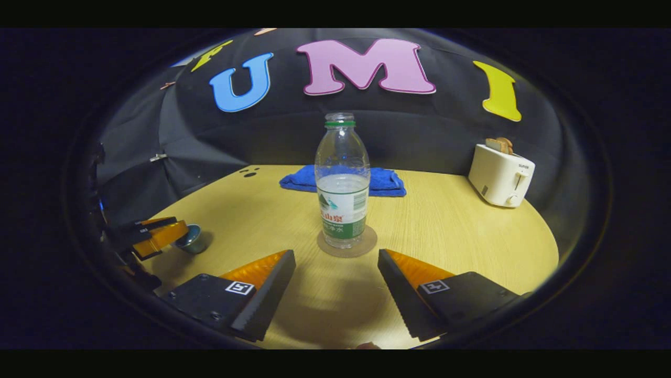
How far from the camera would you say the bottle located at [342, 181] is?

Looks like 0.180 m.

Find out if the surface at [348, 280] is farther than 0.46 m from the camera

no

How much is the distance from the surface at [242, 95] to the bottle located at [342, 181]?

It's about 0.612 m.

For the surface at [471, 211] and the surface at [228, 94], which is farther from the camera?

The surface at [228, 94] is the more distant one.

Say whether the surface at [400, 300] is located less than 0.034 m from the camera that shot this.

no

